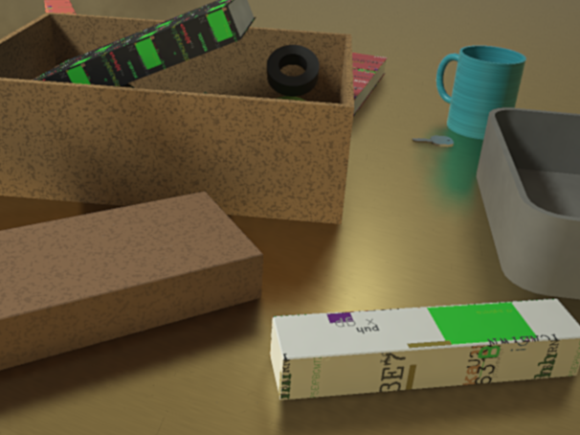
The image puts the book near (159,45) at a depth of 63.5 centimeters.
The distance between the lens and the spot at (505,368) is 47.3 centimeters.
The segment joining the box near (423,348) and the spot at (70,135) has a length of 38.5 centimeters.
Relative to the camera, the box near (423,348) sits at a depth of 45.0 centimeters.
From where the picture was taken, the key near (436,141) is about 85.2 centimeters away.
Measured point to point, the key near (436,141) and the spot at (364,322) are 43.8 centimeters apart.
